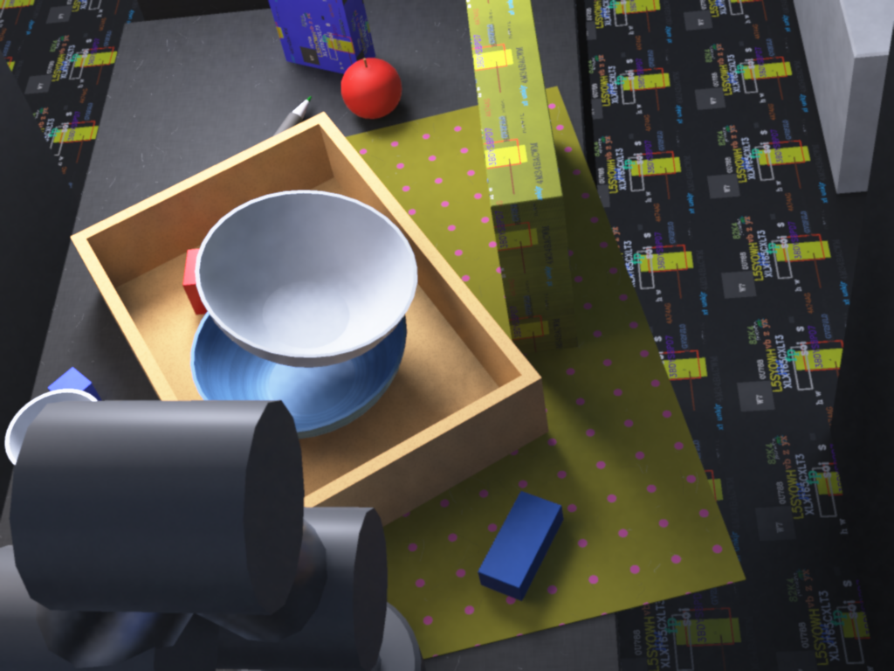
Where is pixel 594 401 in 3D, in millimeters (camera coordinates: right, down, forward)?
(122, 55, 1116)

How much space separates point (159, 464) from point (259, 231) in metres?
0.56

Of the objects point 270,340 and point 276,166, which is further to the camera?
point 276,166

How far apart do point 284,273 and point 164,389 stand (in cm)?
14.9

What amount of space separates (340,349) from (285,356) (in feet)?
0.27

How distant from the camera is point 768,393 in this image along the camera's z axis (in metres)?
2.21

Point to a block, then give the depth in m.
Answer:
(520, 545), 1.018 m

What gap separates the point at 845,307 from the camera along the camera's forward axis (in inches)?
90.61

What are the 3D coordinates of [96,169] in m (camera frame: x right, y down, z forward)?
(-0.358, -0.169, 1.375)

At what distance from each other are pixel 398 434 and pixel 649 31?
6.194ft

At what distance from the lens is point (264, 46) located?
57.47 inches

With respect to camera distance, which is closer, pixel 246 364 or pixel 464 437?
pixel 464 437

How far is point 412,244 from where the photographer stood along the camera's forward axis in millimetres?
1161

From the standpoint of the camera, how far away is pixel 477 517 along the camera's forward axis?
41.85 inches

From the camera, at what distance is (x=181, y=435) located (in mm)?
620

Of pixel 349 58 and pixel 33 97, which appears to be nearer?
pixel 349 58

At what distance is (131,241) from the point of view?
1237mm

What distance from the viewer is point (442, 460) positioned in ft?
3.44
